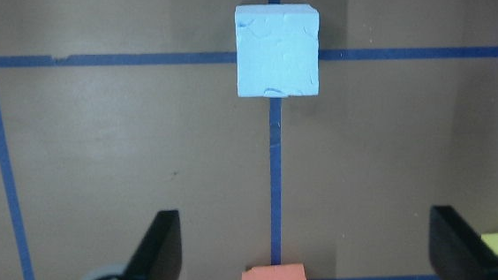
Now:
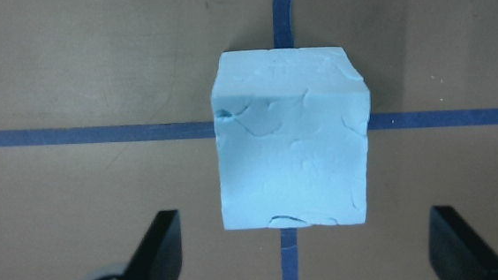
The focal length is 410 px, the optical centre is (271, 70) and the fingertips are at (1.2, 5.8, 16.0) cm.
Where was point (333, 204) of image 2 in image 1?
[299, 81]
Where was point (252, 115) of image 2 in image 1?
[256, 25]
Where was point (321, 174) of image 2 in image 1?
[293, 62]
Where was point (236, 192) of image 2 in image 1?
[246, 71]
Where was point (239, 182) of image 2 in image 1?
[248, 65]
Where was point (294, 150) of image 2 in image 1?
[278, 47]
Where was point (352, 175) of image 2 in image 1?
[310, 63]
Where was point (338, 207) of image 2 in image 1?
[302, 83]
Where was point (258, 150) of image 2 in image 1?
[258, 46]
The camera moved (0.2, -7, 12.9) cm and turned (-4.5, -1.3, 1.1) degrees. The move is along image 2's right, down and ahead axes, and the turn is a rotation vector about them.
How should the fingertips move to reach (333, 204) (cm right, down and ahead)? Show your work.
In image 1: (299, 81)
Lens distortion: small
With the camera's turn undone = (299, 81) rotated by (4.5, 1.3, -1.1) degrees = (308, 48)
Parallax in y = 48 - 204 = -156 px
Pixels from centre = 48 - 70 = -22 px
Depth = (focal length * move down - pixels from centre * move ahead) / parallax = (410 * (-7) - (-22) * 12.9) / (-156) = (-2870 - (-283.8)) / (-156) = -2586.2 / (-156) = 16.6 cm
Right of the camera = (x - centre x) * depth / focal length = (333 - 271) * 16.6 / 410 = 2.5 cm
Down from the camera = (y - centre y) * depth / focal length = (204 - 70) * 16.6 / 410 = 5.4 cm
From the fingertips = (right, down, depth) - fingertips = (2.5, 5.4, 16.6) - (1.2, 5.8, 16.0) = (1.3, -0.4, 0.6) cm
If I closed now, would that point be between the fingertips? maybe
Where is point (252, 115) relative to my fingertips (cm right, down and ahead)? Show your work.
In image 1: (256, 25)
Lens distortion: small
With the camera's turn undone = (256, 25) rotated by (4.5, 1.3, -1.1) degrees = (264, -8)
Parallax in y = -8 - 115 = -123 px
Pixels from centre = -8 - 70 = -78 px
Depth = (focal length * move down - pixels from centre * move ahead) / parallax = (410 * (-7) - (-78) * 12.9) / (-123) = (-2870 - (-1006.2)) / (-123) = -1863.8 / (-123) = 15.2 cm
Right of the camera = (x - centre x) * depth / focal length = (252 - 271) * 15.2 / 410 = -0.7 cm
Down from the camera = (y - centre y) * depth / focal length = (115 - 70) * 15.2 / 410 = 1.7 cm
From the fingertips = (right, down, depth) - fingertips = (-0.7, 1.7, 15.2) - (1.2, 5.8, 16.0) = (-1.9, -4.1, -0.8) cm
If I closed now, would that point be between the fingertips? no
